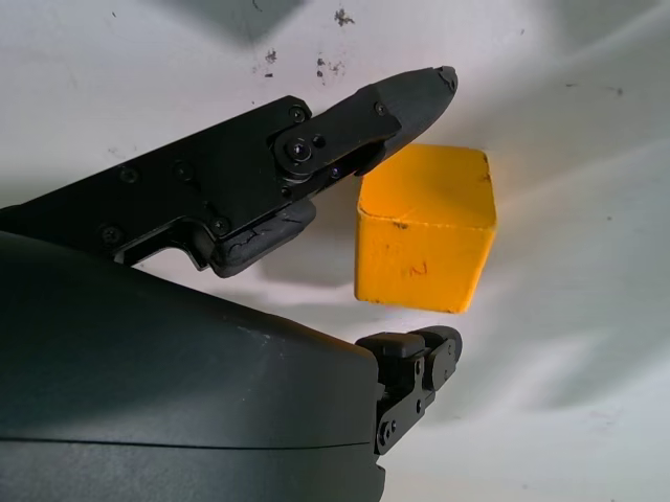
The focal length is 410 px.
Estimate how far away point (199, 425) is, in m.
0.060
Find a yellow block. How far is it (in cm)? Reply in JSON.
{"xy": [424, 226], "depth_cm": 13.8}
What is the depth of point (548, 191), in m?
0.174
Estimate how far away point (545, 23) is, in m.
0.128
